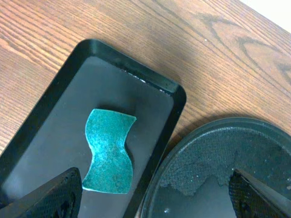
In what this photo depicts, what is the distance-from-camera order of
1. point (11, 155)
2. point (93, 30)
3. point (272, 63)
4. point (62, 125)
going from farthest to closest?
point (272, 63), point (93, 30), point (62, 125), point (11, 155)

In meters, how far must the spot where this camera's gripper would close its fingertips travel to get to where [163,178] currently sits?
0.234

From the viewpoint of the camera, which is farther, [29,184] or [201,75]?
[201,75]

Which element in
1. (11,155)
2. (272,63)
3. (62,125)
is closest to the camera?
(11,155)

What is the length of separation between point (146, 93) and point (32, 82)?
0.180 m

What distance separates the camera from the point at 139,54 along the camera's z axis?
0.357m

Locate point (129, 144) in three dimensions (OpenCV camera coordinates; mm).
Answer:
(-25, 57, 319)

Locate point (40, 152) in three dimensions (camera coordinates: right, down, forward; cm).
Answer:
(-15.3, 6.4, 29.4)

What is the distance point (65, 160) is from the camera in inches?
11.72

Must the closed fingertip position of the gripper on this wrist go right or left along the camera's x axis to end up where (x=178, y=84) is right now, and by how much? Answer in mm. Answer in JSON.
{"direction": "right", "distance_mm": 47}

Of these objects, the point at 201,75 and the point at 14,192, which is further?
the point at 201,75

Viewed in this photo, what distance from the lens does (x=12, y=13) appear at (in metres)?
0.333

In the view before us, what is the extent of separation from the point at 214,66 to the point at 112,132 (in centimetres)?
23.6

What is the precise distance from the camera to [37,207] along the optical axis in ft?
0.212

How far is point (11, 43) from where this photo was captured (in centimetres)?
32.2

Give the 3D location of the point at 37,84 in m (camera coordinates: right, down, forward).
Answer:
(-0.169, -0.037, 0.315)

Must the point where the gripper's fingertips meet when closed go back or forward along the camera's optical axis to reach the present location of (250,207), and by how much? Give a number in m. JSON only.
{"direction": "back", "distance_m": 0.018}

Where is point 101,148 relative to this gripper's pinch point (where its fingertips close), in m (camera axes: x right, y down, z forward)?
(-0.066, 0.022, 0.188)

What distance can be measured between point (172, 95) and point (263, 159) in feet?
0.689

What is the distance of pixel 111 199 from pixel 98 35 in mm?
272

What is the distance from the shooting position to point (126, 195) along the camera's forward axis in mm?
301

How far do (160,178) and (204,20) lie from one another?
322 mm

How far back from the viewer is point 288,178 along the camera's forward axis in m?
0.352

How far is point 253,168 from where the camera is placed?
346mm

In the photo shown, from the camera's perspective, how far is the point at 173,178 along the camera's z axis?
1.044 ft

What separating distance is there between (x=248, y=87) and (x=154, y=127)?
21.1 cm

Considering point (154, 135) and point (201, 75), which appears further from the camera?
point (201, 75)
